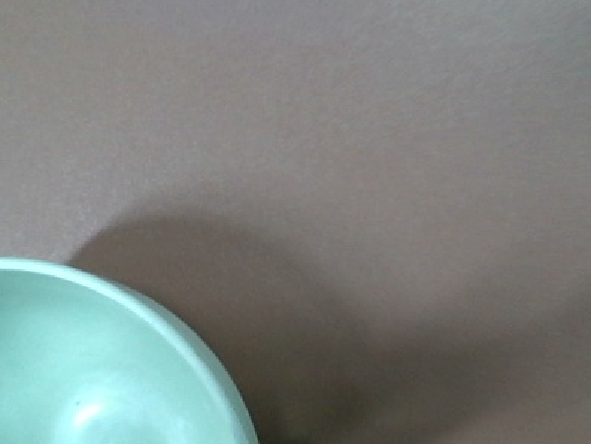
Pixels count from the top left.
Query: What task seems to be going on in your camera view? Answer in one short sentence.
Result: No clear task can be made out, as only part of a bowl on a plain brown surface is in view.
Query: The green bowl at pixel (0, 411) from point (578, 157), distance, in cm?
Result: 19.1
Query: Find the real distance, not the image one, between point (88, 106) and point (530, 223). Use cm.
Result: 14.3
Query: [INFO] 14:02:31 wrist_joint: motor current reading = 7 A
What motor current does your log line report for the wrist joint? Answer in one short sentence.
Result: The log reports a motor current of 7 A.
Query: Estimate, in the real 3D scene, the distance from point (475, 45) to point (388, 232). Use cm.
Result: 5.8
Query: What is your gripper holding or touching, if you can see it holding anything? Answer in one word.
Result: Nothing
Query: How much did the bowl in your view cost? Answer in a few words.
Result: Can't tell from the photo.
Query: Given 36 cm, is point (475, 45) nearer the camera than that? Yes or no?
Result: yes
